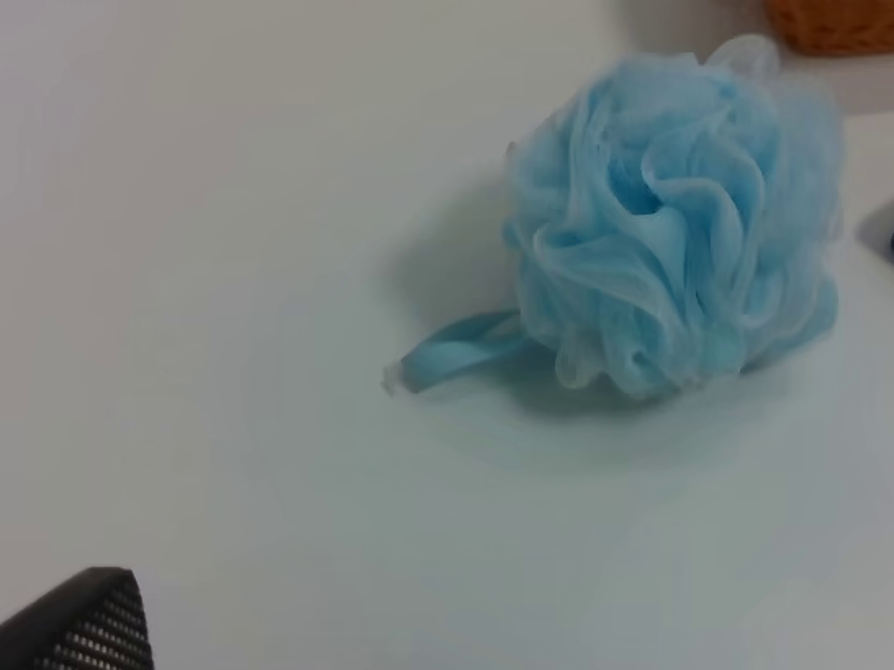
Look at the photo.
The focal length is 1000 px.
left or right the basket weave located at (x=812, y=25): right
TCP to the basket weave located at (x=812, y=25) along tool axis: 0.425 meters
